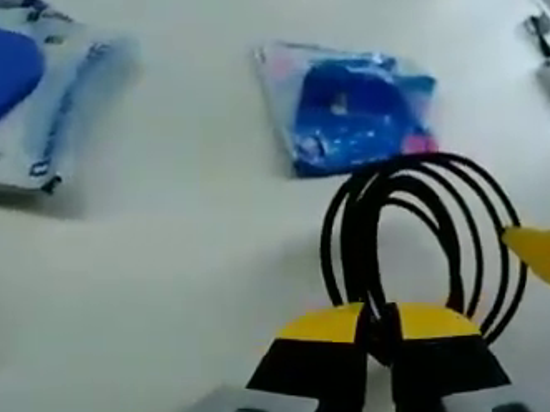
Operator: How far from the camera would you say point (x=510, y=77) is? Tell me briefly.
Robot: In this image, the depth of point (x=510, y=77) is roughly 42.7 centimeters.
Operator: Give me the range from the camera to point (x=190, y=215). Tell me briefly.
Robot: From the viewpoint of this photo, point (x=190, y=215) is 18.1 centimeters away.
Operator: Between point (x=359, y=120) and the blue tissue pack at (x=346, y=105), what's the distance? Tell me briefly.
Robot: Taking depth into account, point (x=359, y=120) and the blue tissue pack at (x=346, y=105) are 1.5 centimeters apart.
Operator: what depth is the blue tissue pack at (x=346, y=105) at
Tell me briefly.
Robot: The range from the camera to the blue tissue pack at (x=346, y=105) is 23.5 centimeters.
